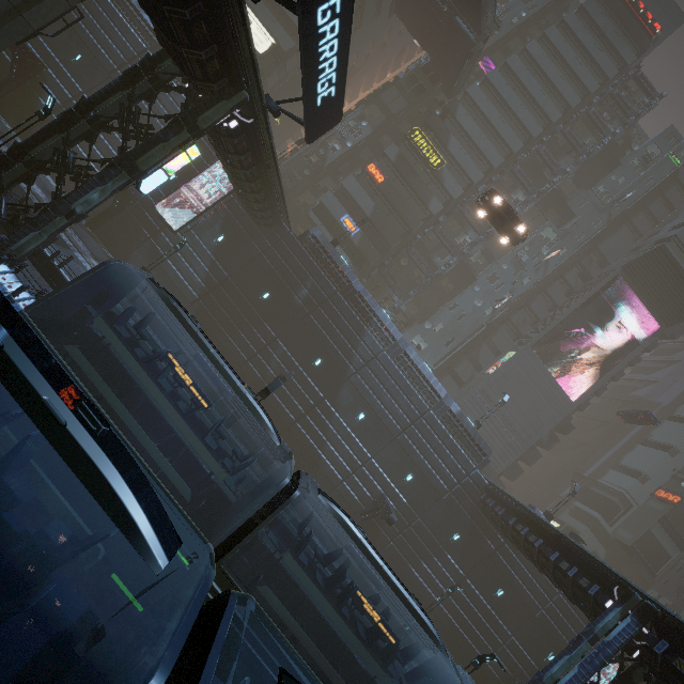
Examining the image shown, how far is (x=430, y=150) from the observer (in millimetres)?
37875

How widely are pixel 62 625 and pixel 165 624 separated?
138 cm

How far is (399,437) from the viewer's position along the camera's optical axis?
1062 inches

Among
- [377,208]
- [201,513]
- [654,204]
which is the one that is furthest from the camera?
[654,204]

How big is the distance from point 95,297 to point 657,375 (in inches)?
3369

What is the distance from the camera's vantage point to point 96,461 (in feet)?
11.8

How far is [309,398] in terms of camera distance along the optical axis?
26.8 meters

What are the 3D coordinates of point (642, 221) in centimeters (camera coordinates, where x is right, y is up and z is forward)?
(3912, 1563, 4447)

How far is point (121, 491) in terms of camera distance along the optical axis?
3633mm

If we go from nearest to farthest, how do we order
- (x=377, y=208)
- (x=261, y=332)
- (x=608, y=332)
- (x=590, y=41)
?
(x=261, y=332), (x=377, y=208), (x=590, y=41), (x=608, y=332)

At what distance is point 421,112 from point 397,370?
1328 inches

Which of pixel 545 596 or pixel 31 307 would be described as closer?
pixel 31 307

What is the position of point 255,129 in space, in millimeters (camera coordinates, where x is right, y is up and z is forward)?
(-3923, 9673, 15594)

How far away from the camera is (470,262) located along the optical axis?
135 ft

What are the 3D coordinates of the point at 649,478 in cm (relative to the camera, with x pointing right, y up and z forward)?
(4419, -1960, 4919)

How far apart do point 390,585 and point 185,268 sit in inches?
970

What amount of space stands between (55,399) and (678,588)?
8329 centimetres

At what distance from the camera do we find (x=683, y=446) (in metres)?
49.5

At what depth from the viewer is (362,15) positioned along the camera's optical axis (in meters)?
42.8

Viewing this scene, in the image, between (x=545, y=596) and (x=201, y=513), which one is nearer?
(x=201, y=513)

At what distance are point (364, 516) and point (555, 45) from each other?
54617mm

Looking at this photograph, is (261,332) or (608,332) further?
(608,332)

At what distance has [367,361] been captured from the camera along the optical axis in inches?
1065
